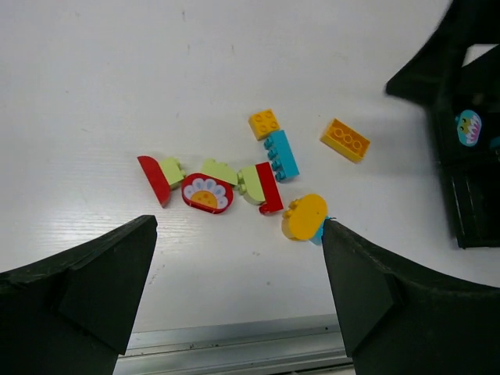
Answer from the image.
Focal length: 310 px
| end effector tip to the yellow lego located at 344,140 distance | 32.9 centimetres |
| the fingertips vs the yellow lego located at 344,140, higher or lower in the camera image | lower |
